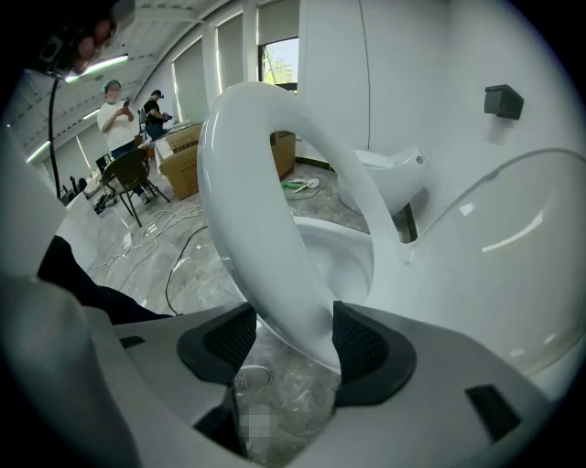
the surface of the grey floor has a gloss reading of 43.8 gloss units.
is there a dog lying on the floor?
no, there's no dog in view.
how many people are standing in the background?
two people
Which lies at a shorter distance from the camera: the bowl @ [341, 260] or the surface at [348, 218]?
The bowl @ [341, 260].
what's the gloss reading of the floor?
43.8 gloss units
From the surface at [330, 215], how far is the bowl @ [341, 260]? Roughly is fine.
705 mm.
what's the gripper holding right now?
a white toilet seat
